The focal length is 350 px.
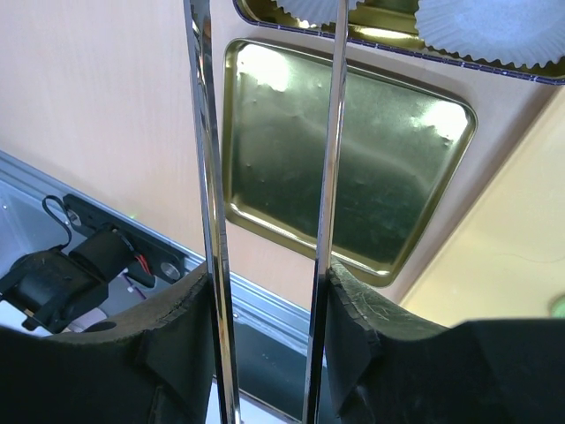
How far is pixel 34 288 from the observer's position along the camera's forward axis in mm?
364

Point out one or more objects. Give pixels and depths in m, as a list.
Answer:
- gold lid (353, 158): 0.263 m

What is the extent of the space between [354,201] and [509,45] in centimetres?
15.0

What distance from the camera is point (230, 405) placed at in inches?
4.63

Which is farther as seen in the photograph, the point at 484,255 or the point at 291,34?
the point at 484,255

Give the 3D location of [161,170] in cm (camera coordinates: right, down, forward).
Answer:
(-13.0, -4.6, 36.8)

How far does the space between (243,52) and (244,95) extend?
32mm

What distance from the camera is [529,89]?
193 millimetres

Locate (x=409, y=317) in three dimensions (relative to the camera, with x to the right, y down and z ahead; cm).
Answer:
(2.8, 2.3, 7.9)

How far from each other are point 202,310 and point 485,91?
0.20m

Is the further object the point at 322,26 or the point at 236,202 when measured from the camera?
the point at 236,202

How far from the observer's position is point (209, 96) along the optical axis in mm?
101

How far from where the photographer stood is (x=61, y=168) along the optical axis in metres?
0.45

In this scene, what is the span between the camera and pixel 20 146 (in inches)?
18.04

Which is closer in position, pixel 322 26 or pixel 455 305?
pixel 322 26

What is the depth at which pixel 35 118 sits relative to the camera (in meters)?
0.41

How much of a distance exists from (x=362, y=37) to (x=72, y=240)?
0.54m

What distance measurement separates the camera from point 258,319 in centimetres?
45.6
